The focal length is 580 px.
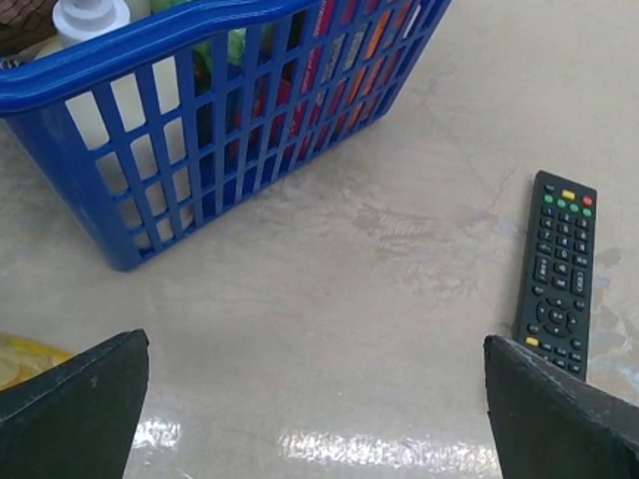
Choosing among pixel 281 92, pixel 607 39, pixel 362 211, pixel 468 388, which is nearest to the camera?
pixel 281 92

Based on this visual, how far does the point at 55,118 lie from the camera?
7.72 inches

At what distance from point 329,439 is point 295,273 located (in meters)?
0.106

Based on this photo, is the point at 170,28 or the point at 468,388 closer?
the point at 170,28

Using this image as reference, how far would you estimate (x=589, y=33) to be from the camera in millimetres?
521

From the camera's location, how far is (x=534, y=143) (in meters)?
0.450

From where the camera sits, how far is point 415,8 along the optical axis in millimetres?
314

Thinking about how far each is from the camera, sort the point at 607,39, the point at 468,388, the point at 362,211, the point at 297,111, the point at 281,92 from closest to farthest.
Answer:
the point at 281,92 → the point at 297,111 → the point at 468,388 → the point at 362,211 → the point at 607,39

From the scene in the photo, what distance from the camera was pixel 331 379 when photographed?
342mm

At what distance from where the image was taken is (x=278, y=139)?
1.106 feet

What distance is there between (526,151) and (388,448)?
25.5cm

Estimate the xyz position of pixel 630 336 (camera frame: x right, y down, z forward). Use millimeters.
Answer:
(213, 67, 381)

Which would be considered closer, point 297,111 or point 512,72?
point 297,111

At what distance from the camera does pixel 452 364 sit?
0.356m

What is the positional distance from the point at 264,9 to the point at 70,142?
8.6 cm

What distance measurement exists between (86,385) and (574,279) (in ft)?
1.100

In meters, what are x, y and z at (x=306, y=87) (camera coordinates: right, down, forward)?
(-0.007, -0.080, 0.308)

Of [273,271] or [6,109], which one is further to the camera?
[273,271]

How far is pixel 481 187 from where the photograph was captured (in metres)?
0.423

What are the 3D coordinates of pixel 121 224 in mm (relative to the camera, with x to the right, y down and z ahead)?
(-99, -7, 294)

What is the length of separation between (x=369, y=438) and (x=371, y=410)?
16 mm

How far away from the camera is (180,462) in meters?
0.311

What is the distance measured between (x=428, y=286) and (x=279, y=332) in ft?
0.340
